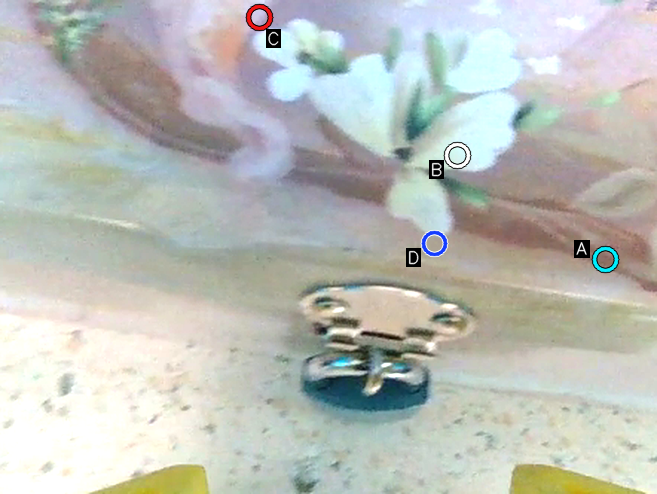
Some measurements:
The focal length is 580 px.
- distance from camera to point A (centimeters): 7.0
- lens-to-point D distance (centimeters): 7.0
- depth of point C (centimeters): 8.1
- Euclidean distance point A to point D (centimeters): 2.1
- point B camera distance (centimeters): 7.4
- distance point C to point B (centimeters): 3.3
